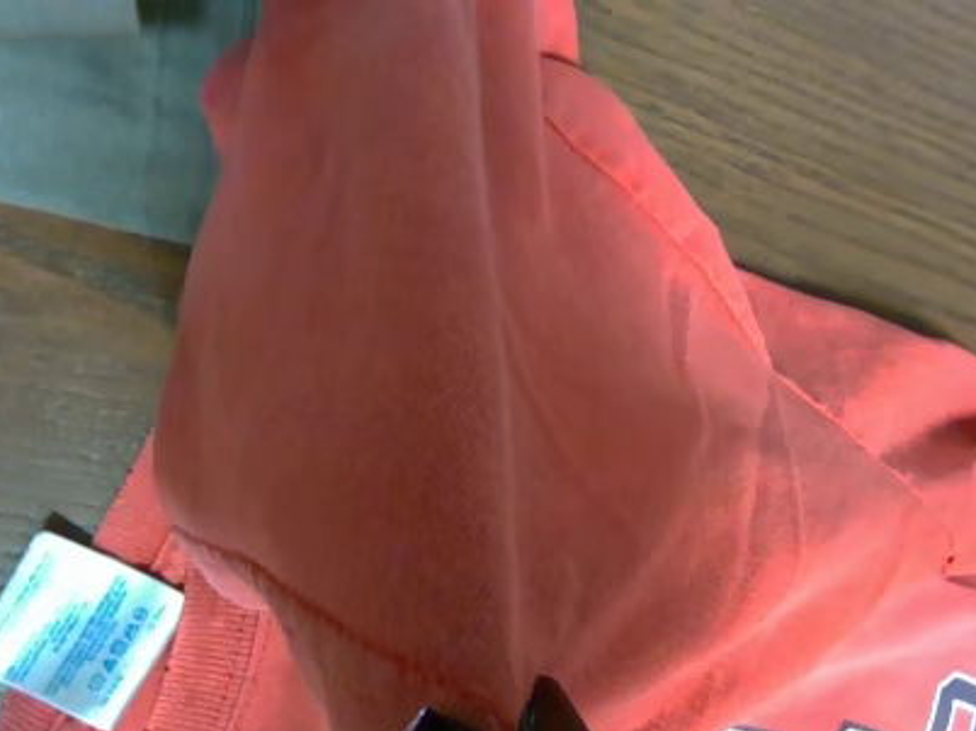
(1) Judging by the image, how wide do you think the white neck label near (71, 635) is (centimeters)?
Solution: My estimate is 3.6 centimeters.
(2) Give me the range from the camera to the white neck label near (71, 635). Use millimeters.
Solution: Estimated at 176 millimeters.
